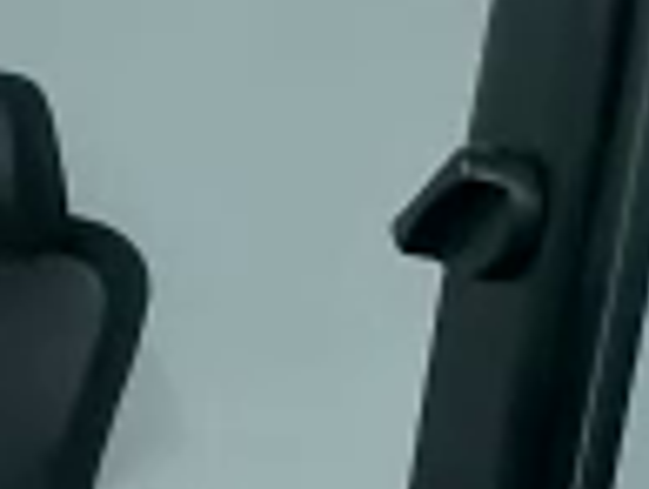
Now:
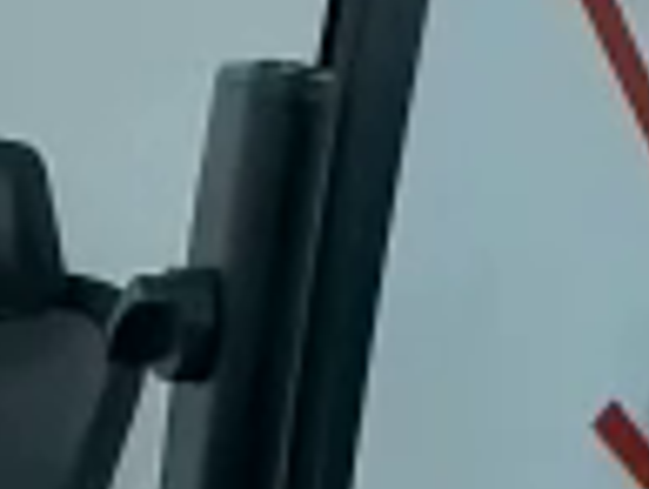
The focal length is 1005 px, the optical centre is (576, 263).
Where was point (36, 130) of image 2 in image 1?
[33, 63]
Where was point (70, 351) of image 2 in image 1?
[65, 297]
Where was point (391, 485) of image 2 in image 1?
out of view
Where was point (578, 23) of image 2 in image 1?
out of view
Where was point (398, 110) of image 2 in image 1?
out of view
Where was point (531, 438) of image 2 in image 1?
out of view
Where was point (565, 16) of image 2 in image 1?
out of view
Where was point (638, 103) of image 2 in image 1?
out of view
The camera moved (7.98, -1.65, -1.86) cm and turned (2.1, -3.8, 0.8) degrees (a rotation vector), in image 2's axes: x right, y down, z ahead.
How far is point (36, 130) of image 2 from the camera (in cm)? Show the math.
Match in image 1: (33, 63)
Lens distortion: too large to triangulate
Estimated depth: about 96.2 cm
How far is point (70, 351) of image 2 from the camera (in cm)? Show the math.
Match in image 1: (65, 297)
Lens distortion: too large to triangulate
Estimated depth: about 88.8 cm
